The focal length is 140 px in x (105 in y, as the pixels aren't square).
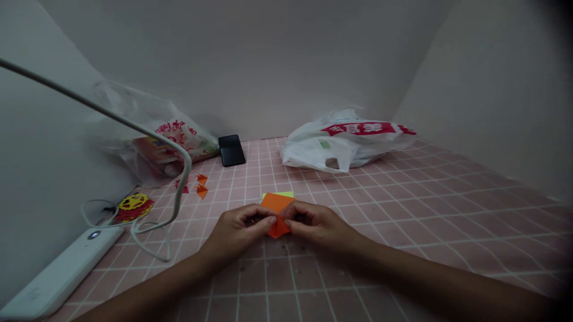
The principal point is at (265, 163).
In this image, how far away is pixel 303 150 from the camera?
0.323 metres

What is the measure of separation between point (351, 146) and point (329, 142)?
7.8 cm

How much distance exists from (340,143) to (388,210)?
0.658 feet

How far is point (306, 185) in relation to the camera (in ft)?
1.153

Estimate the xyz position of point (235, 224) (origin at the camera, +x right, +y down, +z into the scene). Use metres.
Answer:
(-0.041, 0.111, 0.192)

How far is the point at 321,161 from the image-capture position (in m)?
0.309

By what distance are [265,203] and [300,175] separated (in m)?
0.143

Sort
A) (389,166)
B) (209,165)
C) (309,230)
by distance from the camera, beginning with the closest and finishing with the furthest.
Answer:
(309,230) < (389,166) < (209,165)

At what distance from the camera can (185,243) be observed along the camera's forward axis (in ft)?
0.895

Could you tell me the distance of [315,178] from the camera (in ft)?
1.211

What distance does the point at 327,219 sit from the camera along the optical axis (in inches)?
7.46

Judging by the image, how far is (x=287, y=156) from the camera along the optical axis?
0.320m

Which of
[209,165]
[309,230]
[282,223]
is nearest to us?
[309,230]

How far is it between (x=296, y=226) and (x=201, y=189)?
285 millimetres

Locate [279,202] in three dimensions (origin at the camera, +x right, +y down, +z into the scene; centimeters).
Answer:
(3.3, 11.2, 30.5)

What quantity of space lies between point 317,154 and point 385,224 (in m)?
0.209

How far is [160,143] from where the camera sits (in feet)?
1.282

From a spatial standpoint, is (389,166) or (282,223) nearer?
(282,223)

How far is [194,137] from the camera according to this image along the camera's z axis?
0.422 m

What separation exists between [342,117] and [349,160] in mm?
293

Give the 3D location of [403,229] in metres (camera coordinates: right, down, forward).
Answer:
(0.239, 0.150, 0.240)
